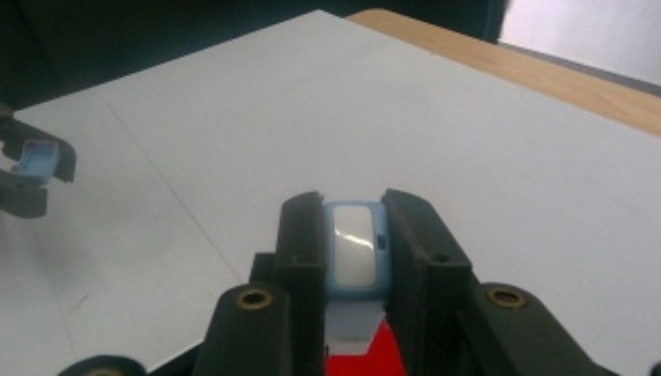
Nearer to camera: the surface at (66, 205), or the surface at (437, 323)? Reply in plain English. The surface at (437, 323) is closer to the camera.
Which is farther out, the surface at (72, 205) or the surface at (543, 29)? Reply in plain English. The surface at (543, 29) is further away.
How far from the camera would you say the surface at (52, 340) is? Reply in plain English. The camera is 23 centimeters from the surface at (52, 340).
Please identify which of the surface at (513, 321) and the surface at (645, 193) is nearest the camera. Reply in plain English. The surface at (513, 321), it seems.
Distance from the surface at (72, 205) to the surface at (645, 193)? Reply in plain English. The distance is about 38 centimeters.
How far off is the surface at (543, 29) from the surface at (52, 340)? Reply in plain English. 180 centimeters
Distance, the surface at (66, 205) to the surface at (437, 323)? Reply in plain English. I'd say 32 centimeters.
